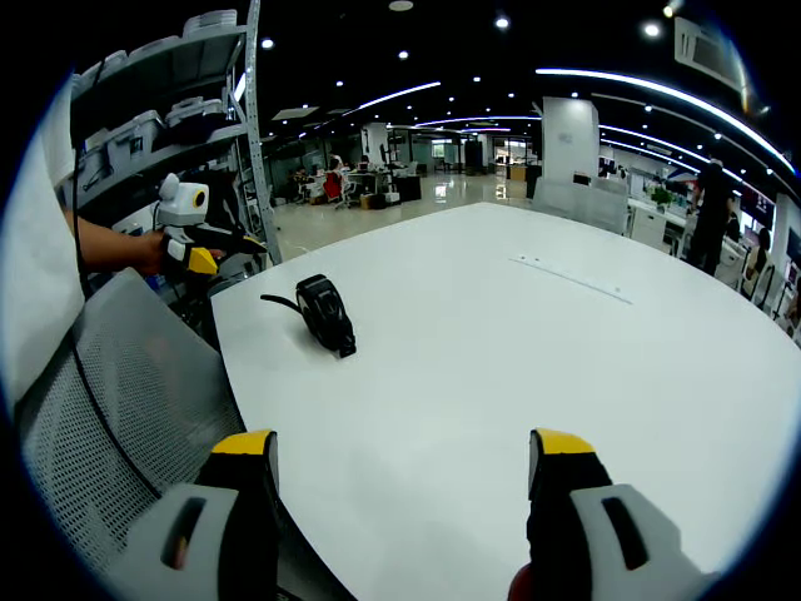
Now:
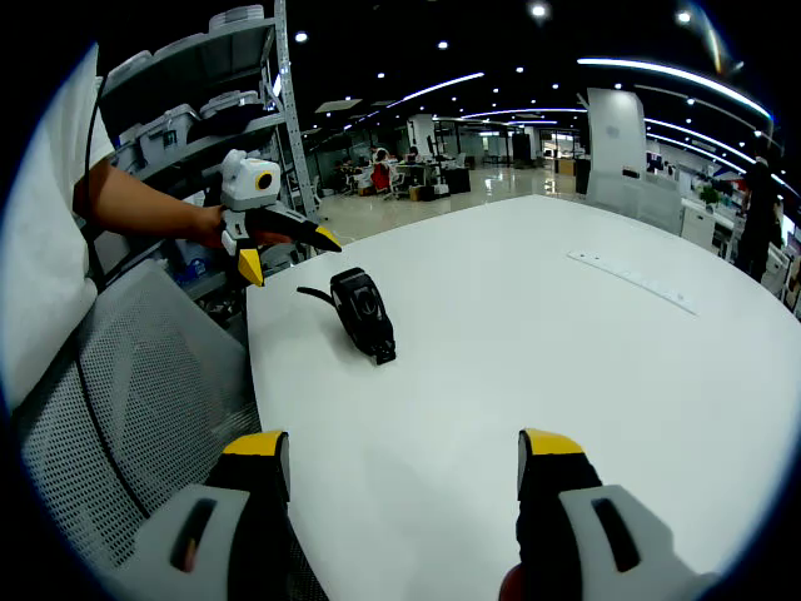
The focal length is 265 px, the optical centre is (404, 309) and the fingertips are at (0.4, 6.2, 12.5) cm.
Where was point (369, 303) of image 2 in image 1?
[332, 304]
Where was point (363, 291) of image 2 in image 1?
[326, 294]
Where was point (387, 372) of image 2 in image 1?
[350, 369]
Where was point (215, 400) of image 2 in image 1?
[198, 399]
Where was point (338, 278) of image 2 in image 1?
[303, 284]
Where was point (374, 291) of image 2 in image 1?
[335, 293]
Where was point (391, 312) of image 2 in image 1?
[350, 312]
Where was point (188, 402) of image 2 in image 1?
[171, 404]
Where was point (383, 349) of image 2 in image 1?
[345, 344]
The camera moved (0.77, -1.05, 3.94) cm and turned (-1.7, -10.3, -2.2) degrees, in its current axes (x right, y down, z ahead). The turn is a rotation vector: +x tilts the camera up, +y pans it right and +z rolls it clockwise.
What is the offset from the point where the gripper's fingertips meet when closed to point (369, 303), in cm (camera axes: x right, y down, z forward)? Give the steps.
Match in image 1: (332, 304)
Lens distortion: too large to triangulate
Depth ≈ 28.8 cm
Right of the camera = (x - centre x) * depth / focal length = (369 - 404) * 28.8 / 265 = -3.8 cm
Down from the camera = (y - centre y) * depth / focal length = (303 - 309) * 28.8 / 265 = -0.7 cm
Offset = (right, down, depth) - fingertips = (-3.8, -0.7, 28.8) - (0.4, 6.2, 12.5) = (-4.2, -6.9, 16.3) cm
Between the fingers? no
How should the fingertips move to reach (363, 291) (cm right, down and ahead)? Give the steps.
Match in image 1: (326, 294)
Lens distortion: too large to triangulate
Depth ≈ 28.8 cm
Right of the camera ≈ -4.5 cm
Down from the camera ≈ -2.1 cm
Offset = (right, down, depth) - fingertips = (-4.5, -2.1, 28.8) - (0.4, 6.2, 12.5) = (-4.9, -8.3, 16.3) cm
Between the fingers? no
